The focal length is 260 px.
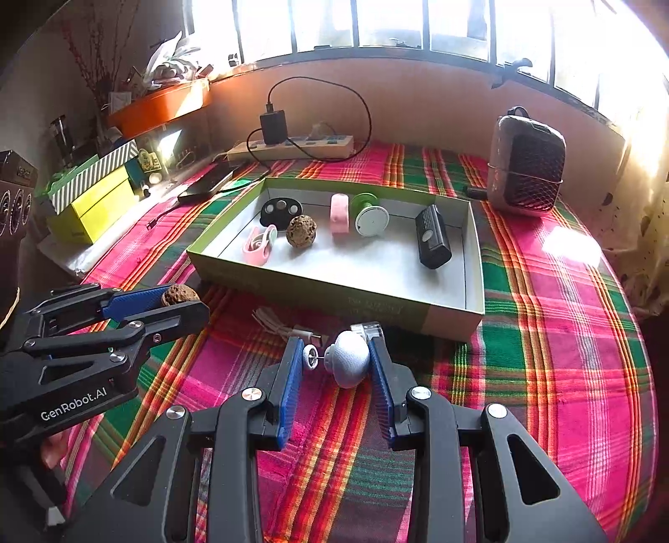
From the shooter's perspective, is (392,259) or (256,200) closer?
(392,259)

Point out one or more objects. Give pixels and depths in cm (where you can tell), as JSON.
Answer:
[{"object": "cylinder", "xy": [368, 330], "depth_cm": 15.0}, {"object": "green-and-white spool", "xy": [369, 215], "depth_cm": 23.3}, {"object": "mesh-fronted speaker", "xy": [526, 165]}, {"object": "power strip", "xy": [292, 148], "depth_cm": 42.7}, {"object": "black moulded holder", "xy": [281, 209], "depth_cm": 25.8}, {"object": "pink clip", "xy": [259, 244], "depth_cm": 23.0}]

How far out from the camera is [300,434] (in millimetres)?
133

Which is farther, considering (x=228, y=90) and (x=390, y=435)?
(x=228, y=90)

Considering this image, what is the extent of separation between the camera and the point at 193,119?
464 millimetres

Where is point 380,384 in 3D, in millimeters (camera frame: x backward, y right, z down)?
(-86, 17, 38)

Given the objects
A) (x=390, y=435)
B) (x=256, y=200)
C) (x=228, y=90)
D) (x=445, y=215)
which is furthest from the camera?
(x=228, y=90)

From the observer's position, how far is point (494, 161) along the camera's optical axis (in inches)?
9.89

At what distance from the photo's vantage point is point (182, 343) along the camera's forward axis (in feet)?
0.593

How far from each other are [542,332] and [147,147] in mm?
756

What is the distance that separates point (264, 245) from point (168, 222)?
0.214 m

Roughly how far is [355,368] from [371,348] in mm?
12

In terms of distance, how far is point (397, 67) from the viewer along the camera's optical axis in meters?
0.363

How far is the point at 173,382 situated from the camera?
0.156m

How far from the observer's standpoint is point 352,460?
0.393ft

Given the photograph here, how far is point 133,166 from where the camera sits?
1.482 feet

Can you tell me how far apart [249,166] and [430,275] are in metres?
0.400

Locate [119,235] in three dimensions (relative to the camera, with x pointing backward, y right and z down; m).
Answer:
(-0.330, -0.372, -0.078)
